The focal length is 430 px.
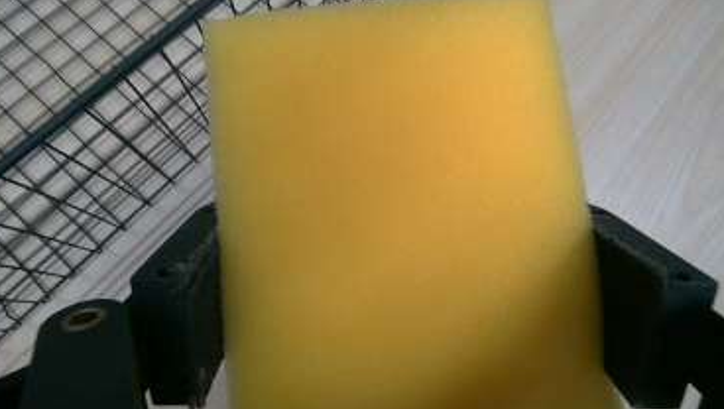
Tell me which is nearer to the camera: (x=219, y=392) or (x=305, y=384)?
(x=305, y=384)

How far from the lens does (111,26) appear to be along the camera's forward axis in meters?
0.200

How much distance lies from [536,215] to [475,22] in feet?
0.124

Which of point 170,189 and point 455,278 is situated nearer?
point 455,278

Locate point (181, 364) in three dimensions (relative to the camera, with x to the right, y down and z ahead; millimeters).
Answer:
(-29, 25, 68)

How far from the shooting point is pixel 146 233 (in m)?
0.181

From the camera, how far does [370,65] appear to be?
0.256 ft

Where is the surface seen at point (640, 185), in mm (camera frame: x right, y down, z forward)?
(132, -9, 201)

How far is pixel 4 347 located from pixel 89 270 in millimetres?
41

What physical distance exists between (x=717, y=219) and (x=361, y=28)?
21.0cm

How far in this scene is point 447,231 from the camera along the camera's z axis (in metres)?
0.077

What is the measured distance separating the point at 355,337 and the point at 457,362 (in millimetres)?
19

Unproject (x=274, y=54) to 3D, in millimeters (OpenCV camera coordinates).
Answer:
(-16, -28, 78)

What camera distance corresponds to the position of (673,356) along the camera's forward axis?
0.225ft

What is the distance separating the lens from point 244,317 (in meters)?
0.077

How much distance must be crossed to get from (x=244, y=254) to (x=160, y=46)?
71 millimetres

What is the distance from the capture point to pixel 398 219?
7.7cm

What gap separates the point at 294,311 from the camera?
0.076 m

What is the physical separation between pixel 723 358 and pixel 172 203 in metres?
0.183

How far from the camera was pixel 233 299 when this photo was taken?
0.078 meters

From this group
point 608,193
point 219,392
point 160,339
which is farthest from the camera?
point 608,193

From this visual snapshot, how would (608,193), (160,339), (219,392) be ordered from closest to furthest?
1. (160,339)
2. (219,392)
3. (608,193)

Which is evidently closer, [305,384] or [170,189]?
[305,384]
